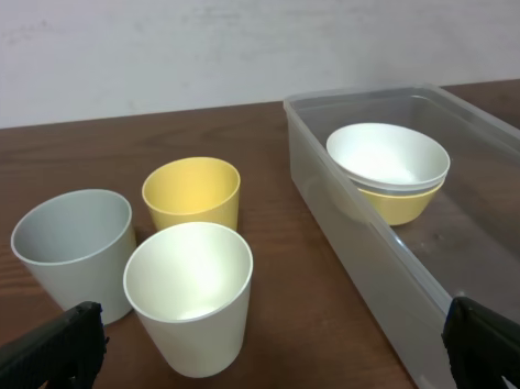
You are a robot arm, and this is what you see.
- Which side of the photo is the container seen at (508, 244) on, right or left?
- Right.
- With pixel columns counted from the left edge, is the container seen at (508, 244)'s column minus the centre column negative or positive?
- Positive.
